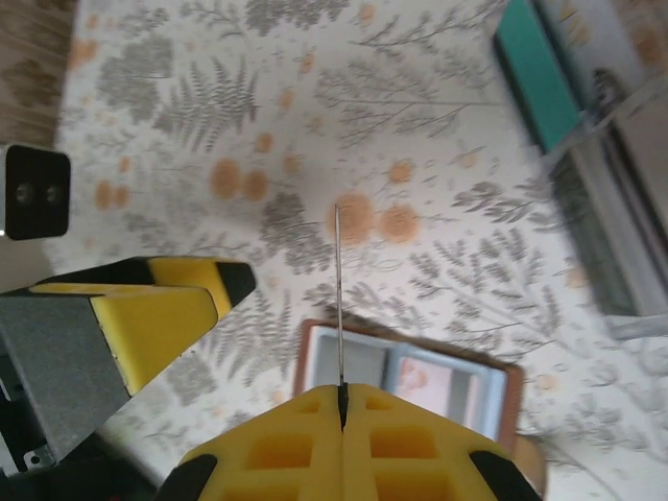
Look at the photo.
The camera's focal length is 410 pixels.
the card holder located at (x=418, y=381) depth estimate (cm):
27.5
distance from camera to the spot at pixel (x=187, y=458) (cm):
6.3
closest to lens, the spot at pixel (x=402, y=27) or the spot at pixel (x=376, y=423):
spot at pixel (x=376, y=423)
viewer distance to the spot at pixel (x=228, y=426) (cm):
38.2
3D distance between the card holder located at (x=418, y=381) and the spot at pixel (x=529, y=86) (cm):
19.7
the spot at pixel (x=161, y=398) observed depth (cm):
43.5
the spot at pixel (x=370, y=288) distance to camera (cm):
31.1
